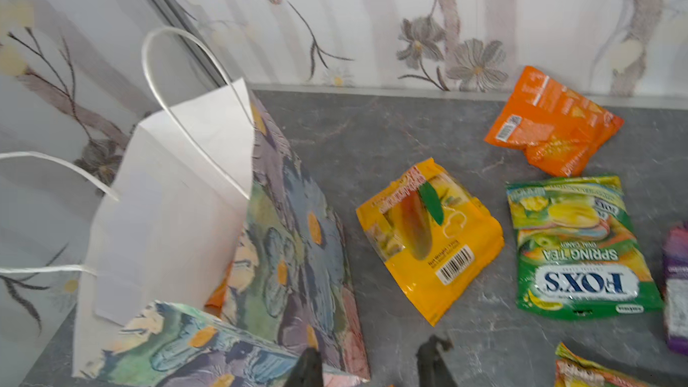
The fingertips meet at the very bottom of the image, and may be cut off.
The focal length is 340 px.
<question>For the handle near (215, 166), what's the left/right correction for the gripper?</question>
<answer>15.4 centimeters left</answer>
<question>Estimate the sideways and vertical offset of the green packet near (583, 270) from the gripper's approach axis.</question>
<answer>23.9 centimeters right, then 16.5 centimeters down</answer>
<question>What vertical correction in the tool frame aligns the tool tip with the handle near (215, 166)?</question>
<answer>6.0 centimeters down</answer>
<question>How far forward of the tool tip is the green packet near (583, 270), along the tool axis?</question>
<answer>about 22.9 centimeters</answer>
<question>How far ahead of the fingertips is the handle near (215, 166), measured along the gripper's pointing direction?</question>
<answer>about 25.4 centimeters</answer>
